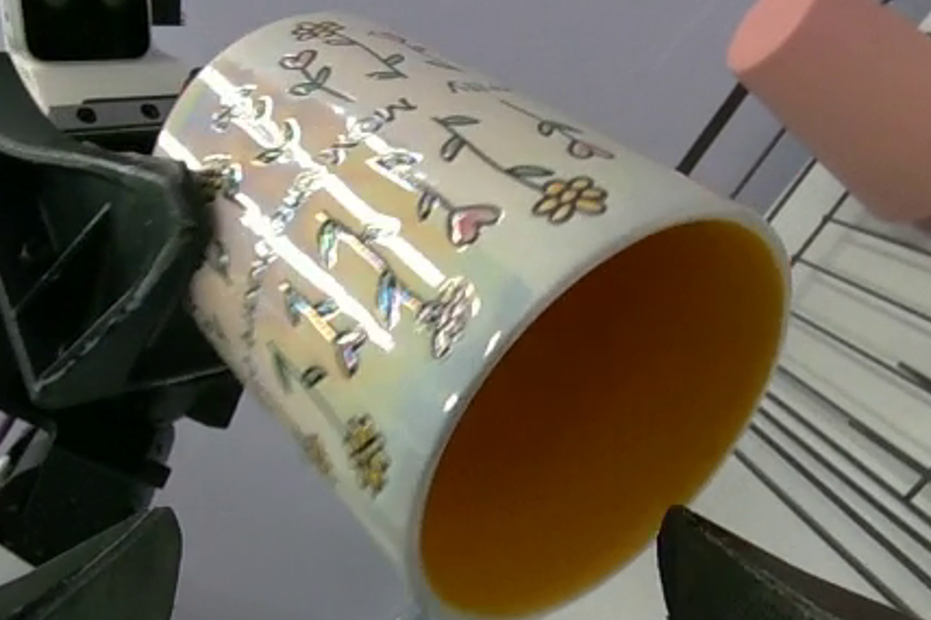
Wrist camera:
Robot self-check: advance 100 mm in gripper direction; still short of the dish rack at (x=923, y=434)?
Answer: Yes.
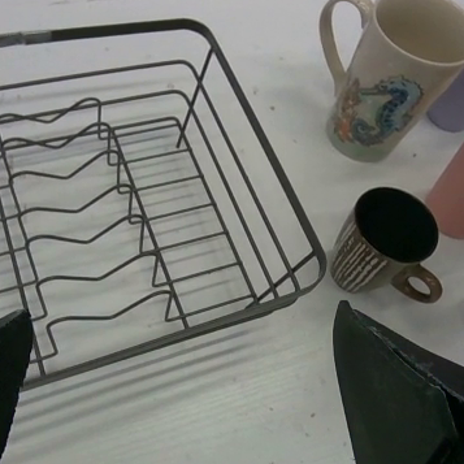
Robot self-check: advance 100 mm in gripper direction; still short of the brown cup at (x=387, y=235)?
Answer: Yes.
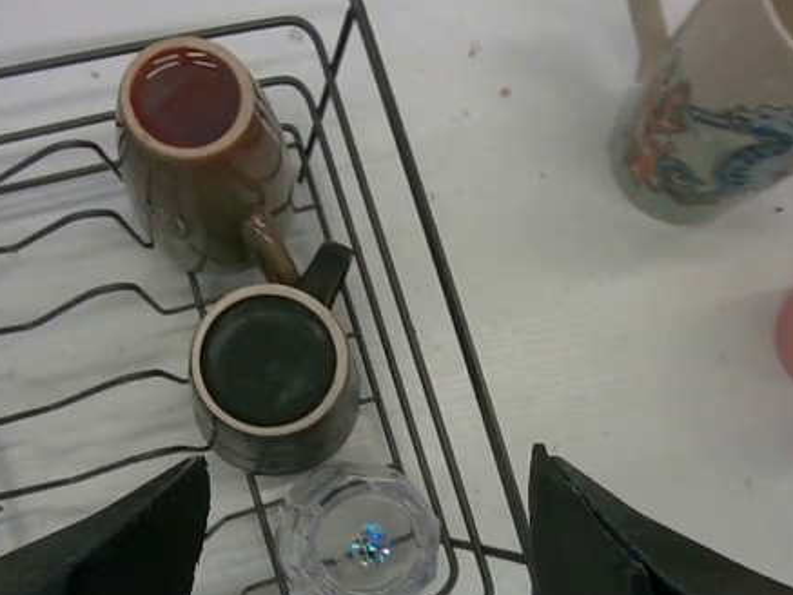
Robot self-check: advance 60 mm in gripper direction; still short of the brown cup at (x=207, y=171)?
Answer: Yes.
